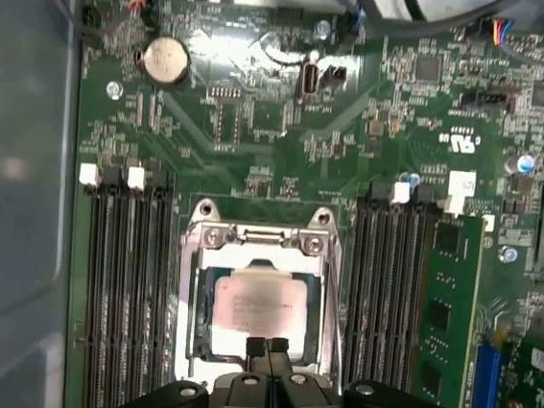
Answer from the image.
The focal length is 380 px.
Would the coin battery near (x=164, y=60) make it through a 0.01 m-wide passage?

no

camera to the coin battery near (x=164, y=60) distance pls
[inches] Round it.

7

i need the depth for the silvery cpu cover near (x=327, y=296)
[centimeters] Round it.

18

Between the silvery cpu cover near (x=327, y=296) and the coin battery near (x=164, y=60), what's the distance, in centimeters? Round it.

13

